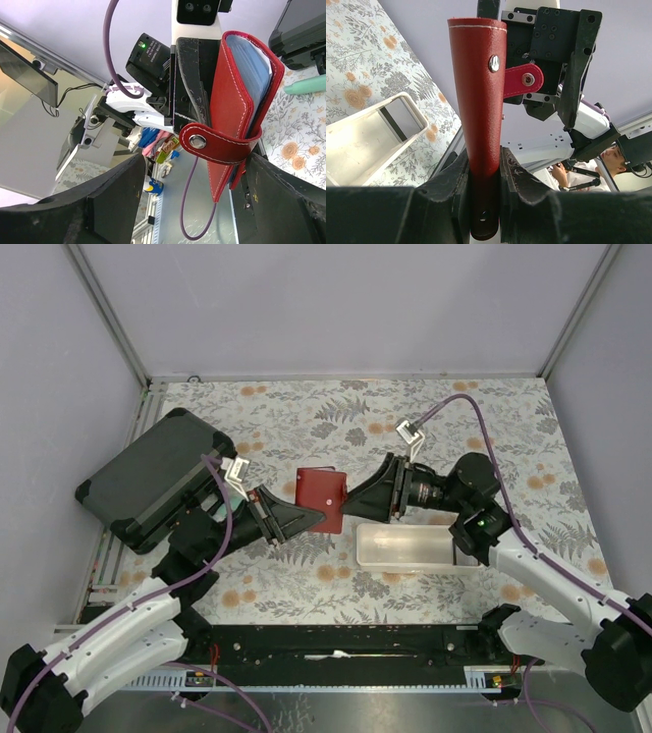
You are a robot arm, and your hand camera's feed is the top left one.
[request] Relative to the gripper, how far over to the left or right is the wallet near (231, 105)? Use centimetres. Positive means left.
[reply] -2.1
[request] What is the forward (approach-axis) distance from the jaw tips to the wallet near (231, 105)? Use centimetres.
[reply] 1.4
